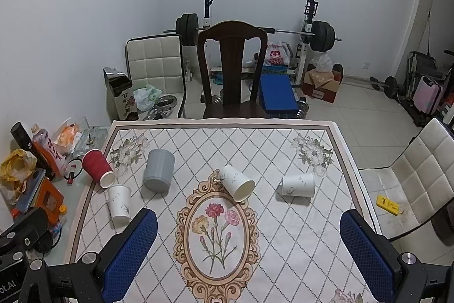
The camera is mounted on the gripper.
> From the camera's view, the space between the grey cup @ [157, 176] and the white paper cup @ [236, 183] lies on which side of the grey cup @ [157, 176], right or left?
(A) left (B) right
B
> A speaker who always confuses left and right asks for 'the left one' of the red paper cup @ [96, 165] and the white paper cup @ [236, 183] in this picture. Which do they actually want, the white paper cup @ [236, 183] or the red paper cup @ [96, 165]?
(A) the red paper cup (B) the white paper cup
B
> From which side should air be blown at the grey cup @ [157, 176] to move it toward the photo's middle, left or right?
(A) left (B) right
A
